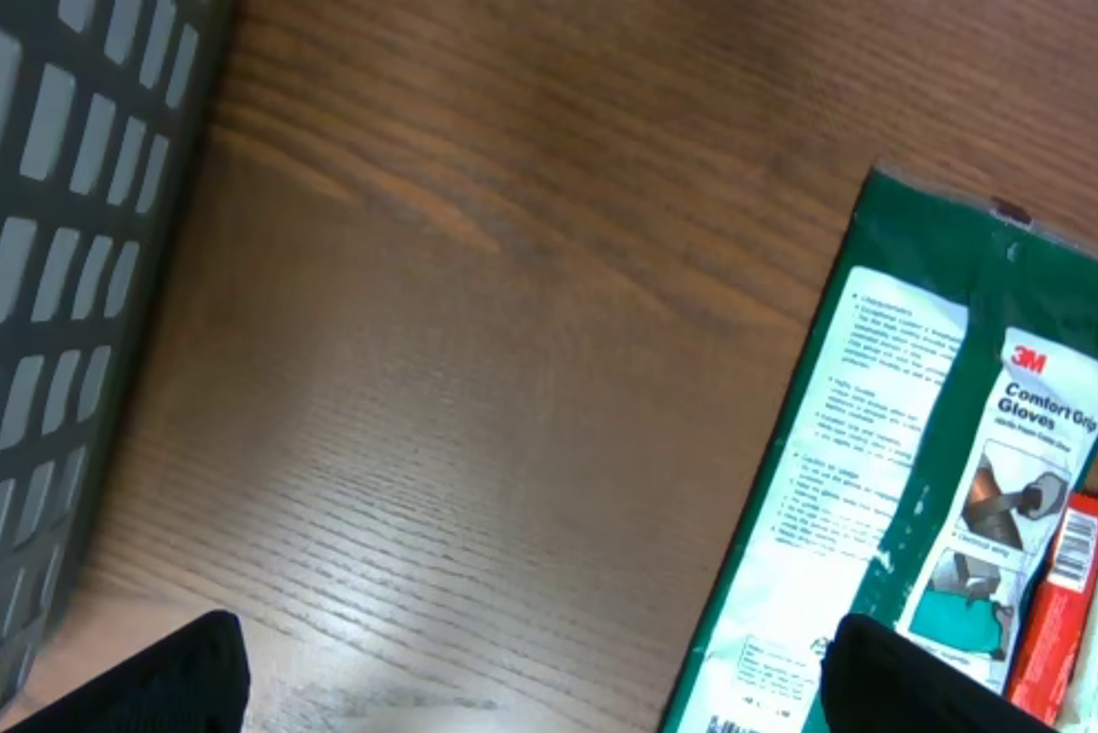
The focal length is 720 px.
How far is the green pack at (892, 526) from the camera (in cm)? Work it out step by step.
Actual size ≈ 12.1 cm
Edges: (757, 475), (1030, 578)
Apparent size = √((1030 − 757)² + (578 − 475)²) = 292 px
Distance = focal length × actual size ÷ apparent size = 720 × 12.1 ÷ 292 = 29.8 cm
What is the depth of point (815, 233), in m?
0.296
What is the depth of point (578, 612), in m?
0.307
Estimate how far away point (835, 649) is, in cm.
9.4
